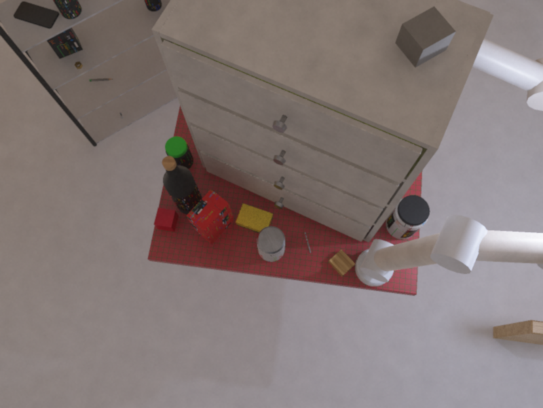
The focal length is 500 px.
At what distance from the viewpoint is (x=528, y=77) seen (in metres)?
1.211

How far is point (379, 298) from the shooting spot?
2.242m

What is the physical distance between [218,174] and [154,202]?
3.404ft

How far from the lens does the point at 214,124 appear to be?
111.3 cm

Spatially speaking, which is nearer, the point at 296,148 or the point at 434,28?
the point at 434,28

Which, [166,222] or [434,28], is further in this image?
[166,222]

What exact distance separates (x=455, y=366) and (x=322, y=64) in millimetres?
1742

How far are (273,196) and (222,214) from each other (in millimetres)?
166

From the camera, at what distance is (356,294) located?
7.376ft

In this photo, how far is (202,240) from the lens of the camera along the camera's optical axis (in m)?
1.420

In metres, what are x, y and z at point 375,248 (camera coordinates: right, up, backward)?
(0.261, -0.112, -1.273)

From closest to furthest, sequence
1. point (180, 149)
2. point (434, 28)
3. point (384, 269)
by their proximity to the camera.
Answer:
point (434, 28), point (384, 269), point (180, 149)

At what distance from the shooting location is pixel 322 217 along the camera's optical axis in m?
1.359

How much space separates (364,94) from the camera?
2.736 ft

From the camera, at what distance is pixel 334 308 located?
7.320 feet

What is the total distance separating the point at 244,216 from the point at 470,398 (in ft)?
4.550

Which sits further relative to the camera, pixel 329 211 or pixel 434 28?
pixel 329 211

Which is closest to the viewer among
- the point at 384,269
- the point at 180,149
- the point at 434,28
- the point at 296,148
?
the point at 434,28

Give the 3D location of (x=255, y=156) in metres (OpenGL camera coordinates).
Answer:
(-0.037, 0.111, -1.171)

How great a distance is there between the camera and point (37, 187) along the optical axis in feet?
7.944

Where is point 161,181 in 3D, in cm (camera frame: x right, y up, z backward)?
(-53.0, 10.9, -242.4)

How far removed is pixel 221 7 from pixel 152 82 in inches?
70.47

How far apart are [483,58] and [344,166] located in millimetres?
497
